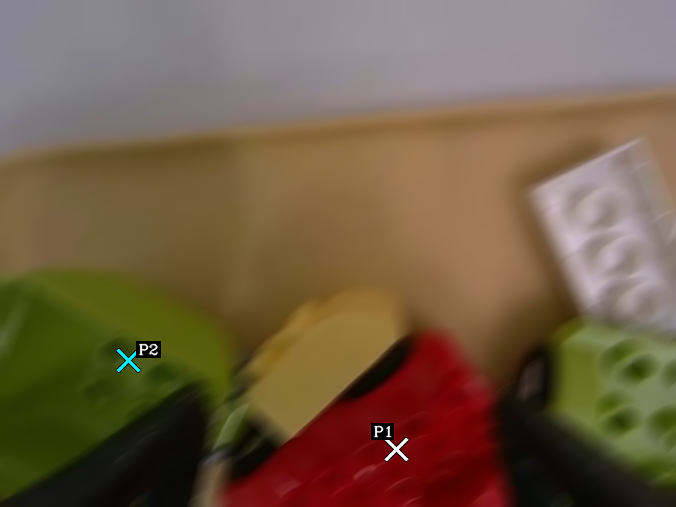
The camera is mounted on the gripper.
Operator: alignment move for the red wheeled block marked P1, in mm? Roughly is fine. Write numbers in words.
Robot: Right: fourteen millimetres, down: thirty-three millimetres
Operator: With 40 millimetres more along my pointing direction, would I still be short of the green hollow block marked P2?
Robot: Nope
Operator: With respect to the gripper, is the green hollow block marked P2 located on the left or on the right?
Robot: Left
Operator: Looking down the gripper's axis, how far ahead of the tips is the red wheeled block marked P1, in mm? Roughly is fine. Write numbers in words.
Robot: Fifteen millimetres
